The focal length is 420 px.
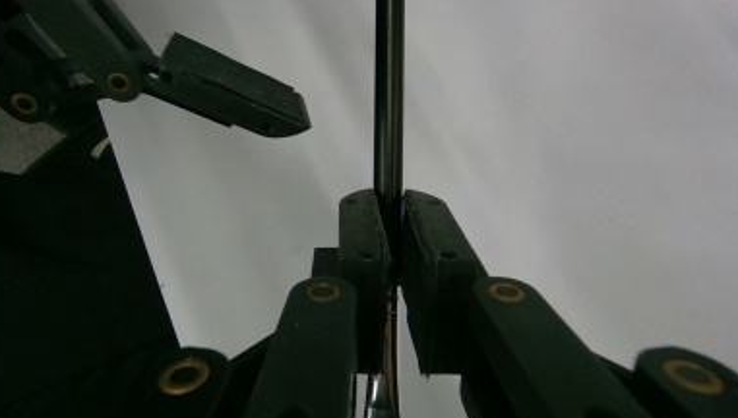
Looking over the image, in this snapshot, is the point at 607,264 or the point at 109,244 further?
the point at 109,244

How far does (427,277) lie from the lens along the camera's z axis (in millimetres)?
77

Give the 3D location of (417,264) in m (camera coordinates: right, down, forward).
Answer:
(0.009, 0.011, 0.083)

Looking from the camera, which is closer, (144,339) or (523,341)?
(523,341)

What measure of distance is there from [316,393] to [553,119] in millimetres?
172

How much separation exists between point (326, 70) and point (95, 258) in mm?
178

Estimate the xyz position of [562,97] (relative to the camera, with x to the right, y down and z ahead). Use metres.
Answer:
(0.085, -0.049, 0.186)

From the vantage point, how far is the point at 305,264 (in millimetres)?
194

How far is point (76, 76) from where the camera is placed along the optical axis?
0.328 ft

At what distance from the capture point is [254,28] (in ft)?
0.719

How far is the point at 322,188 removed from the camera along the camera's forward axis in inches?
7.82

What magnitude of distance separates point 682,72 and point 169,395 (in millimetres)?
217

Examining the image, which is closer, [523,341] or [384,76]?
[523,341]

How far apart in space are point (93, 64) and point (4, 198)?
226mm

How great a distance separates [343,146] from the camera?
0.657 feet

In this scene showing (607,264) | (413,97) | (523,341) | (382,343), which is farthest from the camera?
(413,97)

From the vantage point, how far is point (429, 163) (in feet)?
0.630

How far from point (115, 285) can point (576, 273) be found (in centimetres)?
24.4

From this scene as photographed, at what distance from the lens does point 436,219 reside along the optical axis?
0.089 meters

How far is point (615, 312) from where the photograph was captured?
17.0cm

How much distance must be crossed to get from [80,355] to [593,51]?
11.78 inches

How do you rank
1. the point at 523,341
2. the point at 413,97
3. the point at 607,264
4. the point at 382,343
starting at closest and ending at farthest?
the point at 523,341, the point at 382,343, the point at 607,264, the point at 413,97

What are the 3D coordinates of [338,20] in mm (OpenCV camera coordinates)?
(-16, -96, 211)
